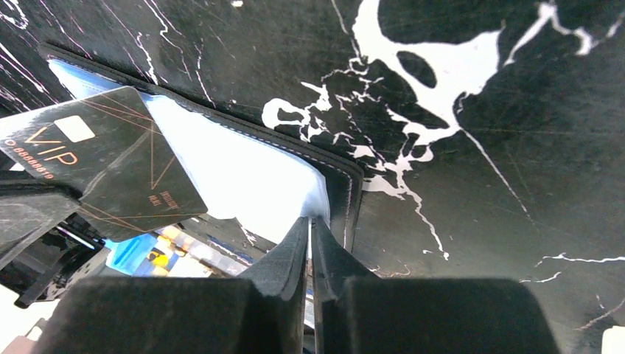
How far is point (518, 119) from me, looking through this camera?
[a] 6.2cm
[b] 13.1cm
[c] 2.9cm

[a] 6.2cm

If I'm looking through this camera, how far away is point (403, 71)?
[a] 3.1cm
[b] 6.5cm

[b] 6.5cm

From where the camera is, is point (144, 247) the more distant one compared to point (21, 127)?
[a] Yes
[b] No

[a] Yes

